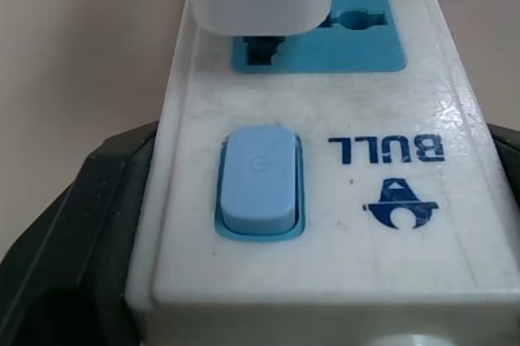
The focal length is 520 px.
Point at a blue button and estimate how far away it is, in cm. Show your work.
Position in the image: (256, 197)
Edges: (221, 180), (295, 180)
Span in pixels = 295 - 221 = 74 px
Physical span ≈ 1.1 cm
Distance = focal length * physical span / span in pixels = 520 * 1.1 / 74 = 7.7 cm
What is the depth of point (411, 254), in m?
0.070
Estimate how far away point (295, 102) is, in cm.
9.1
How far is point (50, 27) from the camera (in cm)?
15.6
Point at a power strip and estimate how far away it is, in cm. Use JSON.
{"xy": [410, 268], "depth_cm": 6.9}
